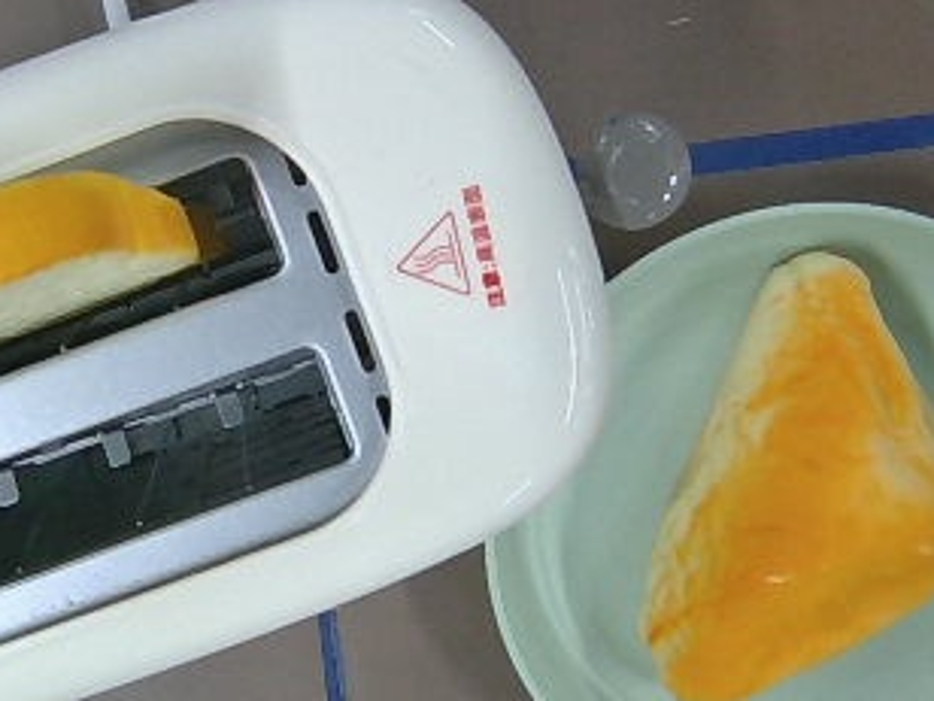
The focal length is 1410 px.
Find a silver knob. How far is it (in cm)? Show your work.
Position in the image: (635, 162)
Edges: (594, 133), (675, 215)
Size in pixels = sqrt((675 - 594)**2 + (215 - 133)**2) = 115 px
True size ~ 2.5 cm
Depth = focal length * true size / size in pixels = 1410 * 2.5 / 115 = 30.7 cm
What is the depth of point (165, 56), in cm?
27.7
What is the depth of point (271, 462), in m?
0.315
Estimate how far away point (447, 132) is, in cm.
27.8
